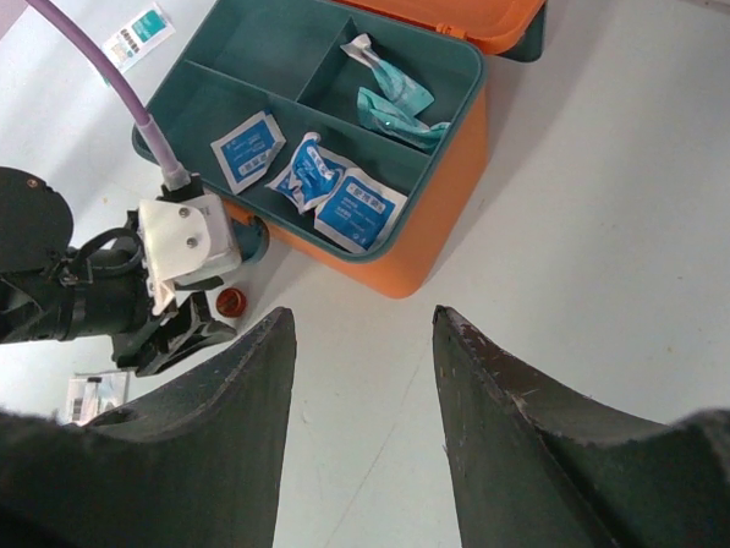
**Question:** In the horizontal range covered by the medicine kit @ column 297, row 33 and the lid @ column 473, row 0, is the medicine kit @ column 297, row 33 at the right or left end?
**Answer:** Left.

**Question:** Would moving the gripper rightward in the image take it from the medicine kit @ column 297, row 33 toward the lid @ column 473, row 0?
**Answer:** Yes.

